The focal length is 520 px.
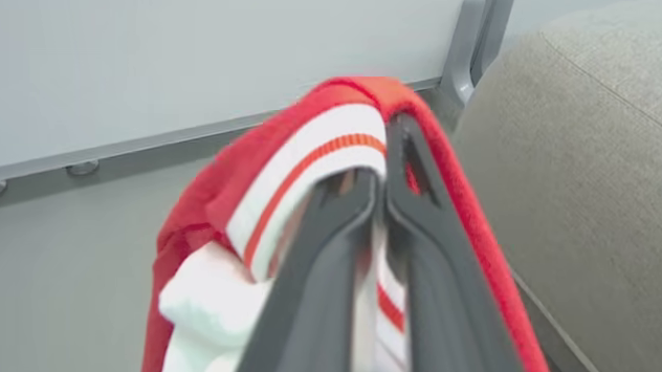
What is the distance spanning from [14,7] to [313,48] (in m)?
0.339

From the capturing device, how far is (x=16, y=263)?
1.960 feet

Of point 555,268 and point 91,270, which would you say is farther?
point 91,270

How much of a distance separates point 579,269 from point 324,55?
0.413m

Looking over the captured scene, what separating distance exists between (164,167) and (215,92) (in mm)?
143

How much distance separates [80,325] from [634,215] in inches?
20.99

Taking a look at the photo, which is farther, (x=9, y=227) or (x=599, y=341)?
(x=9, y=227)

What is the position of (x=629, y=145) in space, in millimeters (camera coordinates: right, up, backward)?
(238, 31, -390)

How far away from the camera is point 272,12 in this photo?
598 mm

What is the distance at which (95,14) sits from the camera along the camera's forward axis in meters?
0.505

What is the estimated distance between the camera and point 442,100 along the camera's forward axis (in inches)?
33.17

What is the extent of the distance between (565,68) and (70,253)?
56.6 cm

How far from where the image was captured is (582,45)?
443mm

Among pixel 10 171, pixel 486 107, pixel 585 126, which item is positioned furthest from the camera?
pixel 10 171

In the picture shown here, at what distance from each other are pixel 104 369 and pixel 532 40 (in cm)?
52.8

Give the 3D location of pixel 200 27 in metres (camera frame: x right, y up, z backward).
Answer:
(-0.148, 0.180, -0.570)

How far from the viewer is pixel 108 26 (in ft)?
1.708

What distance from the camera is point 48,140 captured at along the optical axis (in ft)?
1.923

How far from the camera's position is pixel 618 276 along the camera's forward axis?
1.347 feet

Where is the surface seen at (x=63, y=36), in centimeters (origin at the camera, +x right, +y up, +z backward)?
(-26.8, 15.0, -50.7)

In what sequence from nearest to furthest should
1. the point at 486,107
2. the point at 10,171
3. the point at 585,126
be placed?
the point at 585,126 → the point at 486,107 → the point at 10,171

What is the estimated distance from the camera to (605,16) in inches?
18.63

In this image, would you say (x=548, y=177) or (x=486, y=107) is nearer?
(x=548, y=177)
